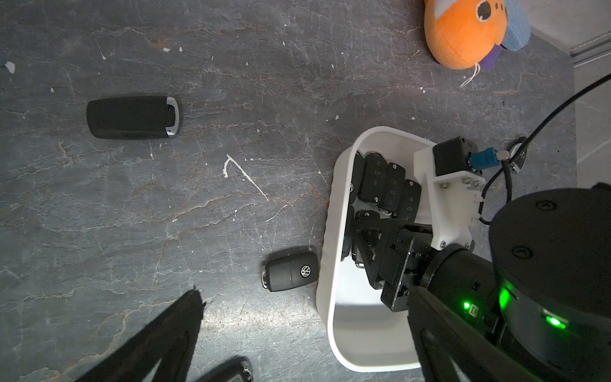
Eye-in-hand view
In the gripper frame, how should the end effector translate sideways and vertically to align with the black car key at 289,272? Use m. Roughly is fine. Move the gripper 0.02 metres left and 0.11 metres down.
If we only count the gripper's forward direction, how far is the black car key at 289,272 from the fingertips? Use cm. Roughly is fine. I'd say 11 centimetres.
